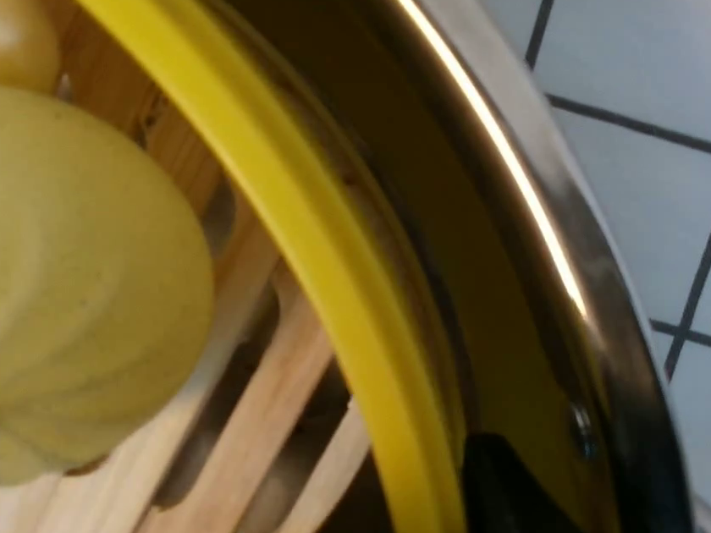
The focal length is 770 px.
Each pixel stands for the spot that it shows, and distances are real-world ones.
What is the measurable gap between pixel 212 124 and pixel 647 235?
105 mm

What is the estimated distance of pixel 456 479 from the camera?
8.0 cm

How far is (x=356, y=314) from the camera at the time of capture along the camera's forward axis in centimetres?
7.5

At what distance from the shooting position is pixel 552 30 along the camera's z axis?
0.15m

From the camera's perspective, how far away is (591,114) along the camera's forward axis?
0.15 metres

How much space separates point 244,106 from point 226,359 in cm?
5.1

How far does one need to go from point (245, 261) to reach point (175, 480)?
0.124ft

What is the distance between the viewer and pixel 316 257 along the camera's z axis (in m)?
0.07

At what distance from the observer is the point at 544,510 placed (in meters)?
0.09

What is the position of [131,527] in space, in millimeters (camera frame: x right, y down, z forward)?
(-34, 40, 120)

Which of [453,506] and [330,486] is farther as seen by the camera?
[330,486]

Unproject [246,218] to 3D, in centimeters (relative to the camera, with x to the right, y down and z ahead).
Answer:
(-1.5, -0.7, 10.8)

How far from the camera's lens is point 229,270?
0.361ft

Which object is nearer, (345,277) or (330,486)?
(345,277)

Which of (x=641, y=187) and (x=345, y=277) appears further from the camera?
(x=641, y=187)

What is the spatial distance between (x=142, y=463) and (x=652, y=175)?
0.351 feet

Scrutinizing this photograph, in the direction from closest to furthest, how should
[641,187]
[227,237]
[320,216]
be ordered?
[320,216]
[227,237]
[641,187]

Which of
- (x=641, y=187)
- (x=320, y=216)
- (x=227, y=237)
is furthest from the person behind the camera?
(x=641, y=187)

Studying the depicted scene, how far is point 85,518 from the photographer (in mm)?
121

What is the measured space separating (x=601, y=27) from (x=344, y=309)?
100 mm

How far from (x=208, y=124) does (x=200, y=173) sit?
0.03 m

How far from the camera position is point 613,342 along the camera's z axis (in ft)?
0.28

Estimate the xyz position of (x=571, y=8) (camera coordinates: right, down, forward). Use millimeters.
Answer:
(42, -50, 148)
